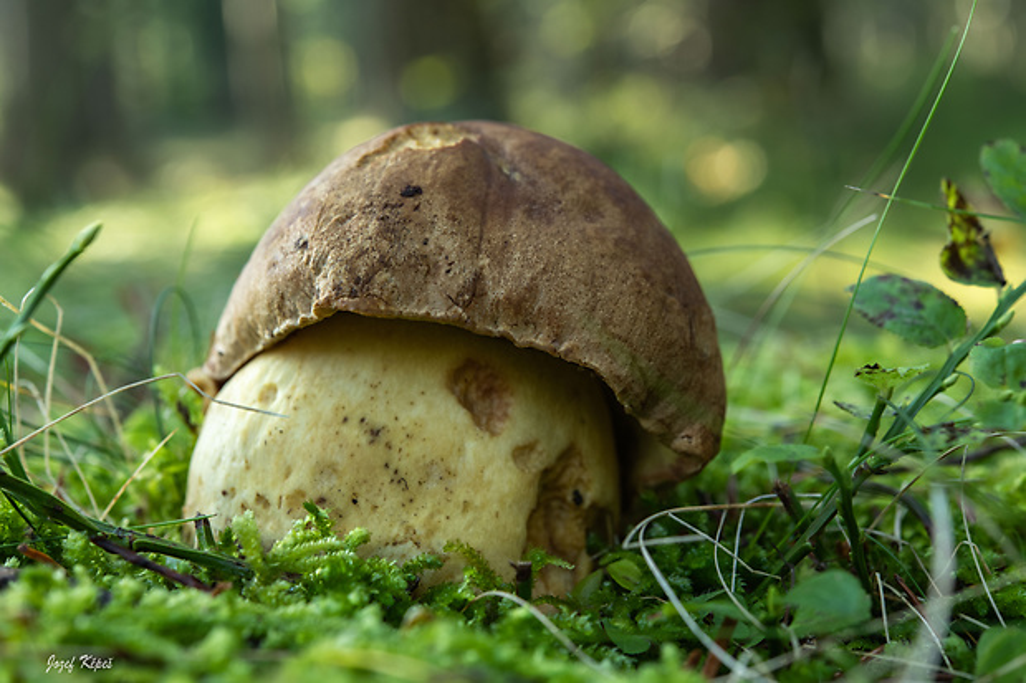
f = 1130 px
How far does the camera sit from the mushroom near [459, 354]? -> It's roughly 20.4 centimetres from the lens.
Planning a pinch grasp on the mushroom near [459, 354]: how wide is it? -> I'd put it at 9.0 centimetres.
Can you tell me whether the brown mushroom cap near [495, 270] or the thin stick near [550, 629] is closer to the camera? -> The nearer one is the thin stick.
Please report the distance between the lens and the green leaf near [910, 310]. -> 19.1 centimetres, roughly.
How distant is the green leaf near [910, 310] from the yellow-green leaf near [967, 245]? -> Looks like 1.5 centimetres.
